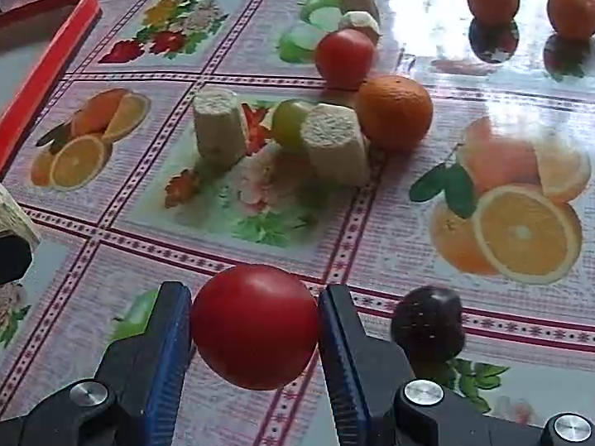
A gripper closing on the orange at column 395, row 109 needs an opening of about three centimetres.
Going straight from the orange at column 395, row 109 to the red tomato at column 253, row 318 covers fourteen centimetres.
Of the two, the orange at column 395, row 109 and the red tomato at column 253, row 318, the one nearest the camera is the red tomato.
